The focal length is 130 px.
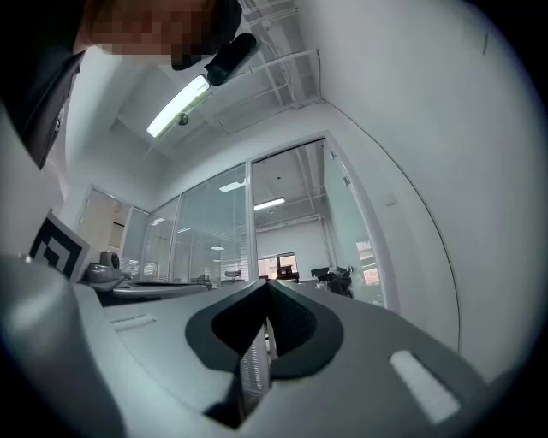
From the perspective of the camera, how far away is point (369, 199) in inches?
34.61

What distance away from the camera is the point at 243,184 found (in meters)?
1.470

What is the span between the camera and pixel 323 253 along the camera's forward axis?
451.1 centimetres

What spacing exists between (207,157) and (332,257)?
477.5cm

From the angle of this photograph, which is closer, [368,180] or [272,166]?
[368,180]

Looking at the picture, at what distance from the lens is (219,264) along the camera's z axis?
122.8 centimetres

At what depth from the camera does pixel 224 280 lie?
3.768 ft

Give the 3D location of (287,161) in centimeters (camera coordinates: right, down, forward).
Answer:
(41.9, -147.8, 332.7)

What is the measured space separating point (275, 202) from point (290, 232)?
2101 mm

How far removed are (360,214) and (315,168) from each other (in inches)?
102.42

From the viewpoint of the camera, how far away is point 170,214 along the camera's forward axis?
1.952 meters

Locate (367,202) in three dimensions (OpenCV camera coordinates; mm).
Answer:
(754, -108, 881)

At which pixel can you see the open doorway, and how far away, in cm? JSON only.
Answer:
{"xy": [287, 233], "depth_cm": 534.8}

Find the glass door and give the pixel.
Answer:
(350, 230)

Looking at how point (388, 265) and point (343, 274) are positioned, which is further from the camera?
point (343, 274)

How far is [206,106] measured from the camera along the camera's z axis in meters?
1.768

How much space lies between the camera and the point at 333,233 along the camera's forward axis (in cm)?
461.6

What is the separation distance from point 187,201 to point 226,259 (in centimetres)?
125.5

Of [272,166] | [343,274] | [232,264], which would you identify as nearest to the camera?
[232,264]
